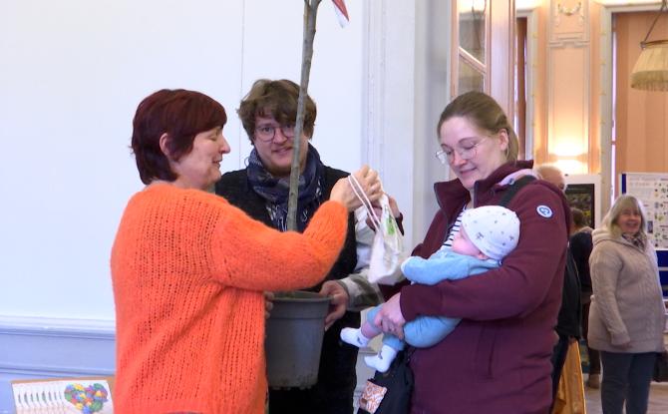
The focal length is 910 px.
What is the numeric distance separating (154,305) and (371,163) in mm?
1831

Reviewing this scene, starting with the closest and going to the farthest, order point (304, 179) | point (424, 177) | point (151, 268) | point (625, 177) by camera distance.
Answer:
point (151, 268), point (304, 179), point (424, 177), point (625, 177)

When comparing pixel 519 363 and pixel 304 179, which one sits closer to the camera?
pixel 519 363

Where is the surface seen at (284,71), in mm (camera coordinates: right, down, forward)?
(-197, -542, 3645)

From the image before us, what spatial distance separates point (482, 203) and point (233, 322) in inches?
26.2

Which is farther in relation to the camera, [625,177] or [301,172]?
[625,177]

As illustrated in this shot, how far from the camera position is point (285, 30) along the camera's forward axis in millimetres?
3656

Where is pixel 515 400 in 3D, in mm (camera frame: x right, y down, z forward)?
(391, 416, 1960)

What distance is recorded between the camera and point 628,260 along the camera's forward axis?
549 centimetres

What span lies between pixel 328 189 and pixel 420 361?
58cm

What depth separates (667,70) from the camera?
9.38 metres

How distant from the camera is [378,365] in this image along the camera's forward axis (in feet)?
7.13

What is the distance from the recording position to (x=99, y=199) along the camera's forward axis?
3846 millimetres

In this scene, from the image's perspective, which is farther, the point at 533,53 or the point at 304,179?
the point at 533,53

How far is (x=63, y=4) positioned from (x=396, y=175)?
1.64 m

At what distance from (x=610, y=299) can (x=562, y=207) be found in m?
3.62

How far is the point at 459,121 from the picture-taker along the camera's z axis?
2.16 metres

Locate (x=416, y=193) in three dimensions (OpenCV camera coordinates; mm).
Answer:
(317, -54, 3512)

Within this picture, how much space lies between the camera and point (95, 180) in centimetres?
385

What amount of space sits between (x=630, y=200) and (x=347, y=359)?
3665mm

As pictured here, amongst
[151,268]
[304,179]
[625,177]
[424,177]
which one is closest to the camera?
[151,268]

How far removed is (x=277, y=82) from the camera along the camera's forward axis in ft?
7.82

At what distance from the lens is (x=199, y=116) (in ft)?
6.20
